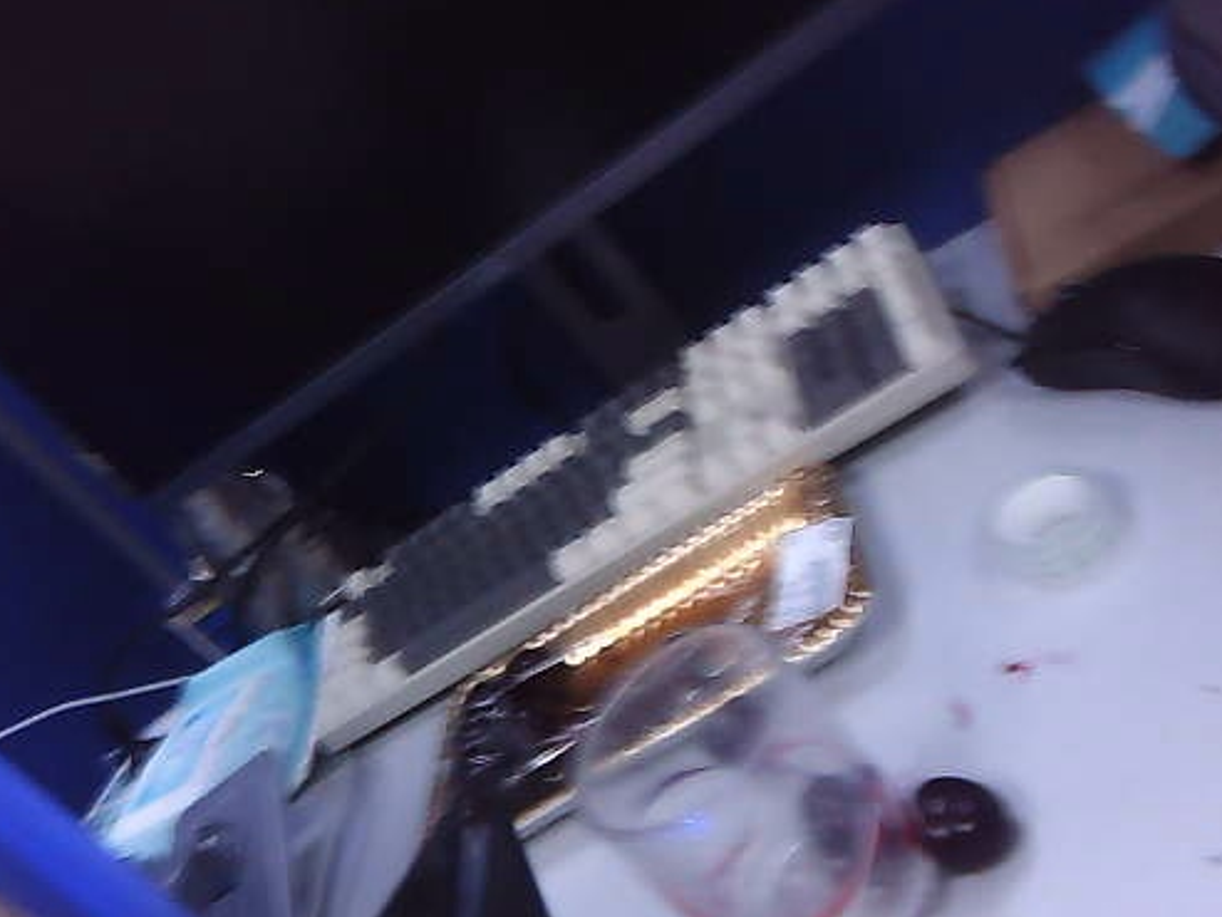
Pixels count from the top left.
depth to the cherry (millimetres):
335
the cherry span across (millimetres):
29
